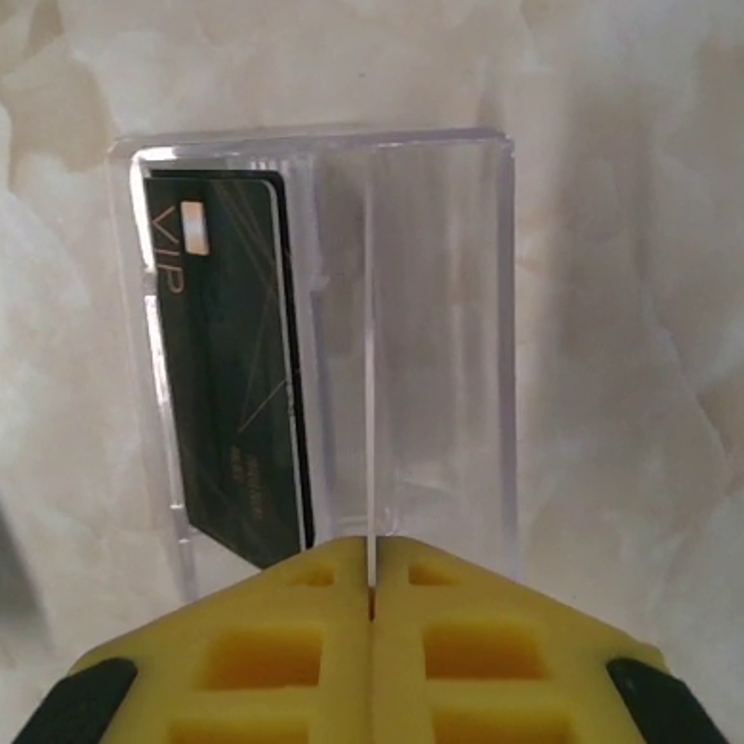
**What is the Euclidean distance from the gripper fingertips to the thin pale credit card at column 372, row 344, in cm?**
The separation between the fingertips and the thin pale credit card at column 372, row 344 measures 9.9 centimeters.

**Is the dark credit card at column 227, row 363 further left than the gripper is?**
yes

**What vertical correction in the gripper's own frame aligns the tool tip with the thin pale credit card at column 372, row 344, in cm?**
For the arm to point straight at the thin pale credit card at column 372, row 344, its up/down shift in the tool frame is 2.2 centimeters down.

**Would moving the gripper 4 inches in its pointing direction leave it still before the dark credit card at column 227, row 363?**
no

